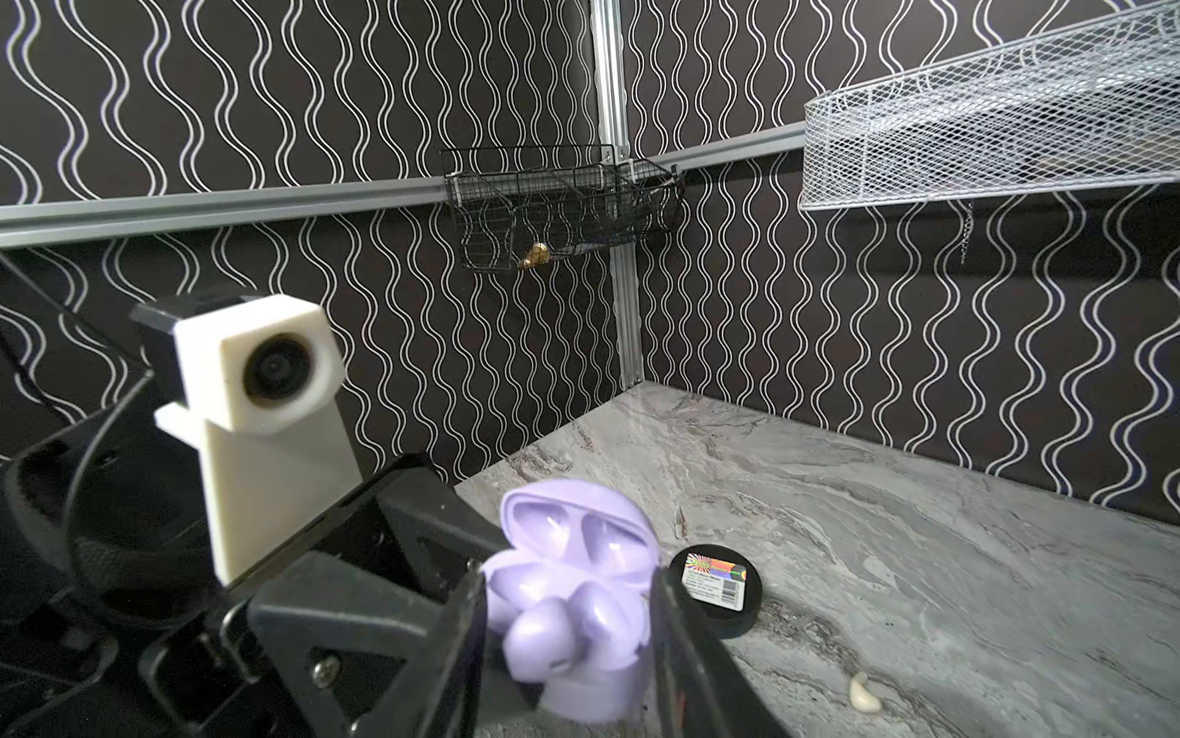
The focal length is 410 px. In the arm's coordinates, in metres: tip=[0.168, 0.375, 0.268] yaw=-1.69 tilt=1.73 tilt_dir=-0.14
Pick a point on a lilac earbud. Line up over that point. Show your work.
Lilac earbud: pixel (542, 634)
Spot straight below the gripper: (574, 595)
Gap right in the picture ≈ -0.007 m
Gap up in the picture ≈ -0.010 m
Picture right, in the arm's axes = (cos(yaw), sin(yaw)) = (cos(-1.69), sin(-1.69)) = (-0.119, -0.993)
Picture up, in the arm's axes = (-sin(yaw), cos(yaw)) = (0.993, -0.119)
Move = gap right × picture right + gap up × picture up = -0.007 × (-0.119, -0.993) + (-0.010) × (0.993, -0.119) = (-0.009, 0.008) m
Goal = tip + move = (0.168, 0.375) + (-0.009, 0.008) = (0.159, 0.383) m
Distance to move = √((-0.009)² + 0.008²) = 0.012 m
Already lined up (within 0.02 m)? 0.012 < 0.02, so yes
